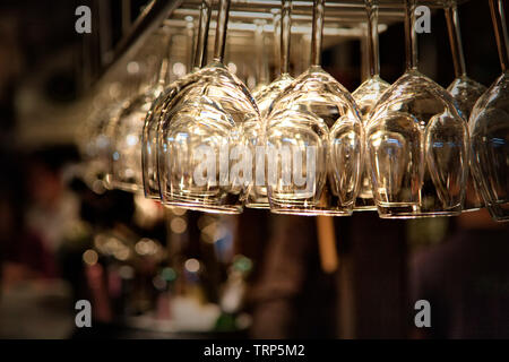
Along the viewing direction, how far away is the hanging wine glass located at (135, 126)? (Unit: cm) 113.1 cm
